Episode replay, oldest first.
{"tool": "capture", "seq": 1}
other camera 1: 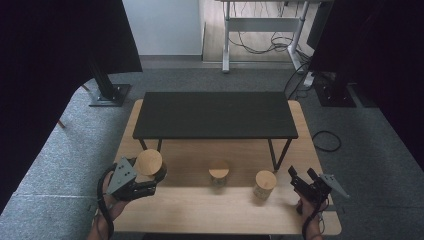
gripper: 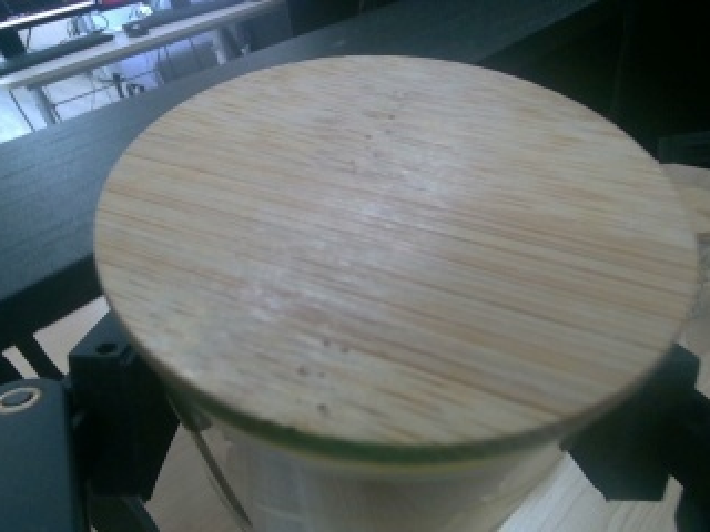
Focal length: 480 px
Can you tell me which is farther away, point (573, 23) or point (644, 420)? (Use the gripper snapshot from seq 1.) point (573, 23)
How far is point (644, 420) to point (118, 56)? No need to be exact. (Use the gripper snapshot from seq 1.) 166 centimetres
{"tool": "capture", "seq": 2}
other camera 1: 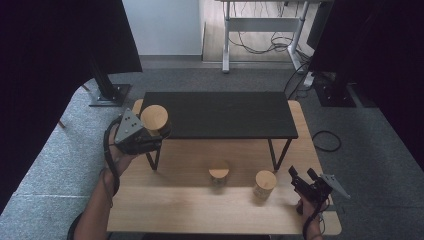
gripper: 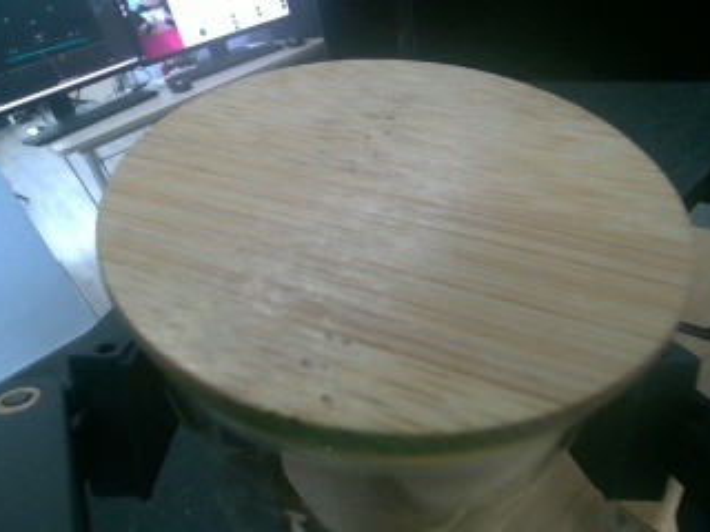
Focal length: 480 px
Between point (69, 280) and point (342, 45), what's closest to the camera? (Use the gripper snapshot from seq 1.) point (69, 280)
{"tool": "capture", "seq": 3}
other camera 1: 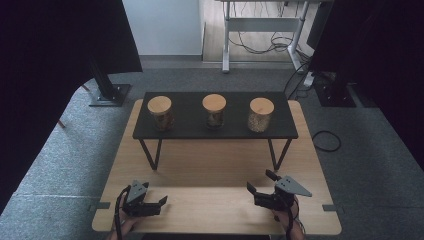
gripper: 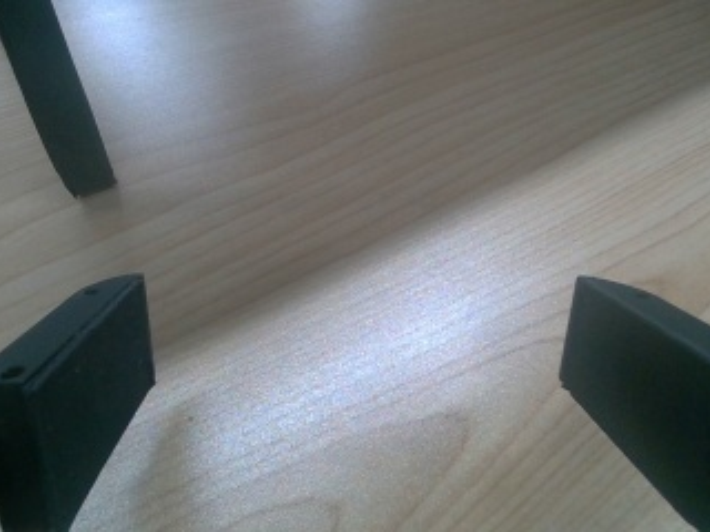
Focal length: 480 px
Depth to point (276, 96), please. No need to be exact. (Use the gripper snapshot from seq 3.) 19 centimetres
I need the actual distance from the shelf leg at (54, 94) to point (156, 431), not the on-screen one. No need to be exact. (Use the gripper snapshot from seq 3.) 9 centimetres
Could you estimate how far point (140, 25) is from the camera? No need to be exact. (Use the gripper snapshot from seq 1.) 153 centimetres
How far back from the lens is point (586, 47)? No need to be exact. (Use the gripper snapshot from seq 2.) 103 centimetres
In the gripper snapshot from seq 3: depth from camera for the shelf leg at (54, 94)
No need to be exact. 12 centimetres
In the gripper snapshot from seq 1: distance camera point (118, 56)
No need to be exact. 140 centimetres
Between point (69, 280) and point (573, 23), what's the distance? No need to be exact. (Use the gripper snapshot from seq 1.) 32 centimetres
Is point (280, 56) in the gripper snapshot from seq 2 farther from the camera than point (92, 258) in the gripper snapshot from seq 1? yep
